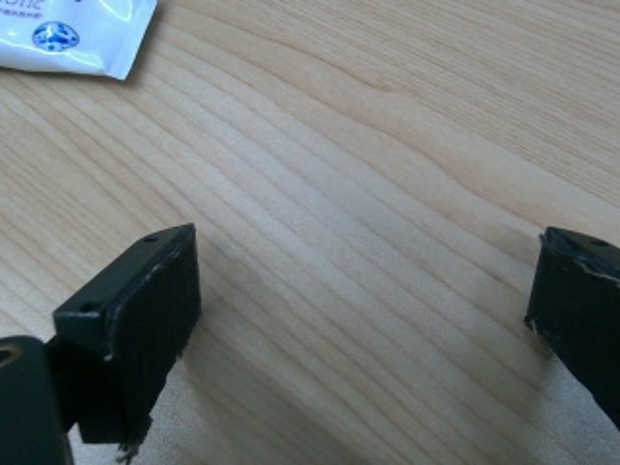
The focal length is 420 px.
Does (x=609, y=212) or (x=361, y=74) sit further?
(x=361, y=74)

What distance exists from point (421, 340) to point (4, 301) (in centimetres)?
10.4

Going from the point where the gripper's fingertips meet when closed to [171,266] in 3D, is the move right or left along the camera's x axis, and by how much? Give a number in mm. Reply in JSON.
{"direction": "left", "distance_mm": 37}

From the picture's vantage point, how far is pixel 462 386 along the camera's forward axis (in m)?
0.095

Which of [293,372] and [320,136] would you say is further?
[320,136]

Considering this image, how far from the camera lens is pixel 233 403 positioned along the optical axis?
0.095 m

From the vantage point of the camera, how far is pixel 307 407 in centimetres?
9.4

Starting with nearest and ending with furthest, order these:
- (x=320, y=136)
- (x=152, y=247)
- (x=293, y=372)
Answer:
1. (x=152, y=247)
2. (x=293, y=372)
3. (x=320, y=136)

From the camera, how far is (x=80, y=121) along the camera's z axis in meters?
0.133

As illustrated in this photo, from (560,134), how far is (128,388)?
0.433ft

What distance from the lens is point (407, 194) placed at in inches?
4.63

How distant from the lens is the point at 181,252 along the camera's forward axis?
0.079 metres

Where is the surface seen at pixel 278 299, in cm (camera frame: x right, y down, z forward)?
(-0.8, 1.7, 10.5)

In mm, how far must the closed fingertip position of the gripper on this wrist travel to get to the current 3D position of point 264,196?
31

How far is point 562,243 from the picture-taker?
0.265ft

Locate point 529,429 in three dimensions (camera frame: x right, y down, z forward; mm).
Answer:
(48, 43, 90)

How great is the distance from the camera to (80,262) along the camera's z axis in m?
0.111

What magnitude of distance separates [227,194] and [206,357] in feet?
0.146

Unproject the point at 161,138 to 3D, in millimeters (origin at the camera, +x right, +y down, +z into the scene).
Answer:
(-45, -29, 129)

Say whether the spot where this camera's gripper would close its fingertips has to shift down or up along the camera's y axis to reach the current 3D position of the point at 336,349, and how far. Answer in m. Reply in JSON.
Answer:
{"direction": "down", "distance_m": 0.021}

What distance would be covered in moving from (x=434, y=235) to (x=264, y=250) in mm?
46

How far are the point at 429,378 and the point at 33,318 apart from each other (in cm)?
9.6

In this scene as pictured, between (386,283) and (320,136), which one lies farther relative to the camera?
(320,136)

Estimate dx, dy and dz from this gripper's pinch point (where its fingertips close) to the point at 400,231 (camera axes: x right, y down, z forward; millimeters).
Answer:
(12, -7, 1)

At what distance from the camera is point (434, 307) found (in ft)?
0.339

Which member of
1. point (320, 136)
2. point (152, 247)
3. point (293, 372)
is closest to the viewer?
point (152, 247)

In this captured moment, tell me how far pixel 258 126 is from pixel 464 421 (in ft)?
0.319
